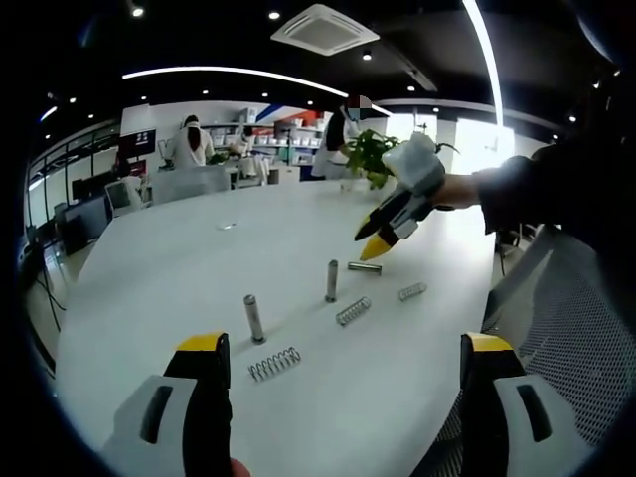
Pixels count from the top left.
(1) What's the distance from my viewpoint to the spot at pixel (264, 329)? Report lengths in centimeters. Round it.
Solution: around 22 centimeters
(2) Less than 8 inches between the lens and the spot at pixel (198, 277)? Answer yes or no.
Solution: no
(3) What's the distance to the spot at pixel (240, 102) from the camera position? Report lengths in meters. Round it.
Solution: around 3.37 meters
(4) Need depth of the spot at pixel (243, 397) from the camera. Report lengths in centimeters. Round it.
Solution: around 13 centimeters
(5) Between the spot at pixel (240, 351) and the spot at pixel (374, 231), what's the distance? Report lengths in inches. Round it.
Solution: around 10 inches
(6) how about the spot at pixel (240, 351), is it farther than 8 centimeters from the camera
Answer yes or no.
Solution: yes
